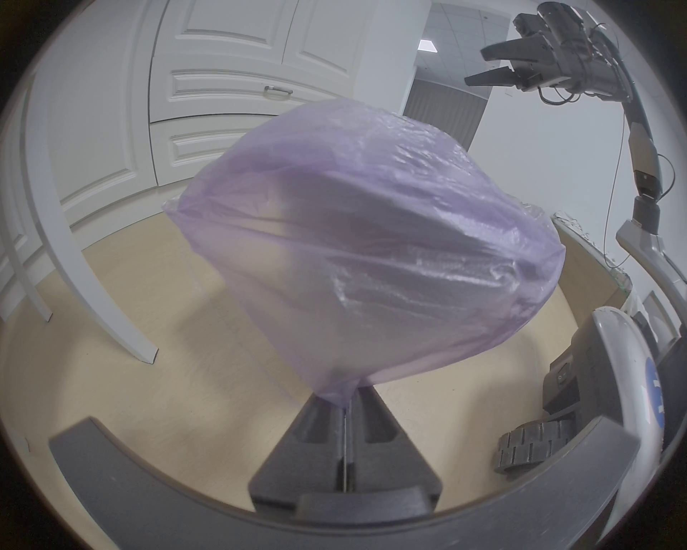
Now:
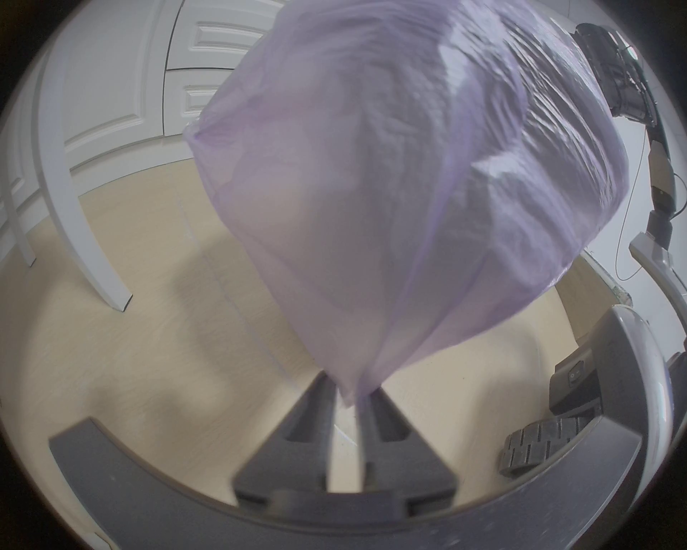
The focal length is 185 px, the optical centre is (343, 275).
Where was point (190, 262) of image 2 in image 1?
[203, 314]
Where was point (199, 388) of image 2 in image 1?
[227, 421]
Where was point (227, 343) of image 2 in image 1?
[245, 382]
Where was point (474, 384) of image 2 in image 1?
[466, 392]
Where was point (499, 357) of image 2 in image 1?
[492, 362]
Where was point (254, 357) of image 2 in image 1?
[269, 391]
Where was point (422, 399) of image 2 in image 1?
[415, 411]
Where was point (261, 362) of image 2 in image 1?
[275, 395]
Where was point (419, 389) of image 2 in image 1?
[412, 403]
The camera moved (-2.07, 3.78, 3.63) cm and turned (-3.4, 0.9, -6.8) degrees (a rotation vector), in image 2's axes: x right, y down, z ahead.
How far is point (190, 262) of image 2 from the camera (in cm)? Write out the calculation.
Match in image 1: (203, 314)
Lens distortion: too large to triangulate
Depth ≈ 20.8 cm
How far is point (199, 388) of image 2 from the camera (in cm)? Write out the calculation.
Match in image 1: (227, 421)
Lens distortion: too large to triangulate
Depth ≈ 12.7 cm
